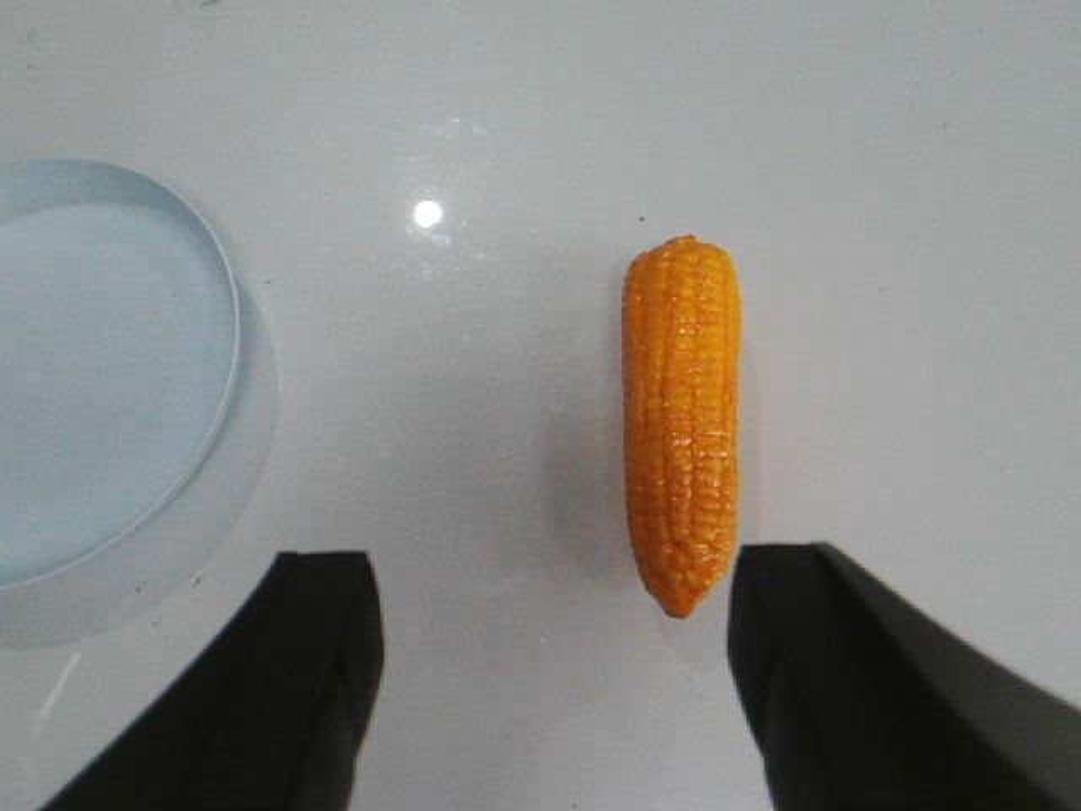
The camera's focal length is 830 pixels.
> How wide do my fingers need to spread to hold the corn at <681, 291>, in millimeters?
approximately 38 mm
